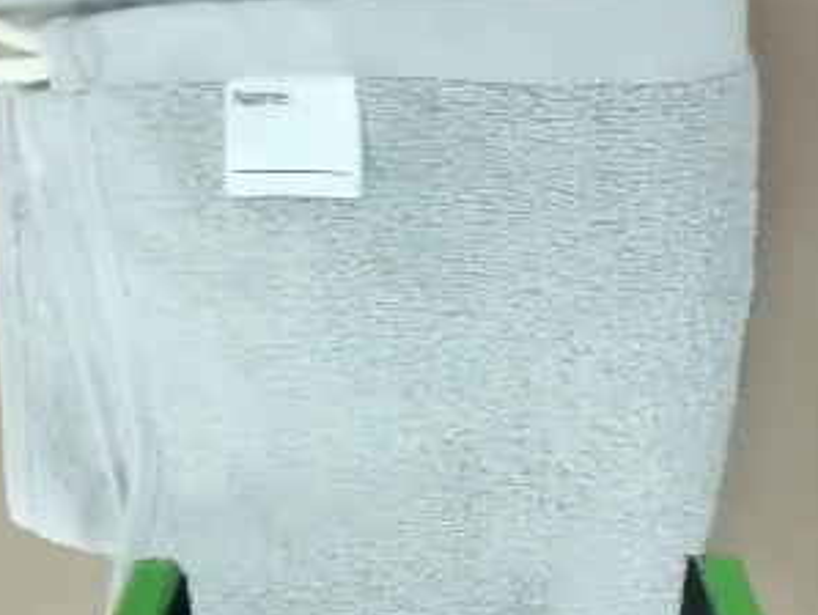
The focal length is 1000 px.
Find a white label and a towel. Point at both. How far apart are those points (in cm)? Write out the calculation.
White label: pixel (292, 127), depth: about 21.1 cm
Towel: pixel (407, 385), depth: about 23.0 cm
Offset in the image plane: about 6.2 cm
Depth offset = 23.0 - 21.1 = 1.9 cm
Distance = sqrt(offset in the image plane^2 + depth offset^2) = sqrt(6.2^2 + 1.9^2) = 6.5 cm
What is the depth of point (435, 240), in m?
0.213
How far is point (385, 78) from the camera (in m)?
0.200
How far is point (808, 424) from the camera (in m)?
0.234
